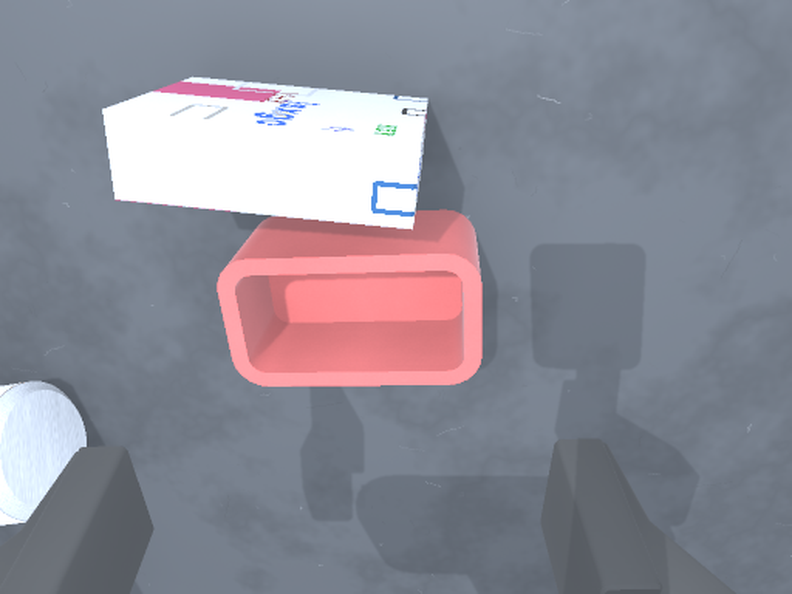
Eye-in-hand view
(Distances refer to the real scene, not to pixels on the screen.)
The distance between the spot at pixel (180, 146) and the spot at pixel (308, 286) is 3.3 in.
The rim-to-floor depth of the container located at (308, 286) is 1.3 in.
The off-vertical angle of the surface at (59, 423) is 0°.
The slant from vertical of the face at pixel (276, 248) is 0°.
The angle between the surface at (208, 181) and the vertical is 90°.
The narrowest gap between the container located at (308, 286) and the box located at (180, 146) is 0.6 in.
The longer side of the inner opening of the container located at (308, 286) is 2.7 in.
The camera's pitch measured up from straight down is 27°.
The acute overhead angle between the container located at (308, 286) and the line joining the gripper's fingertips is 3°.
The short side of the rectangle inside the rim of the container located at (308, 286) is 1.4 in.
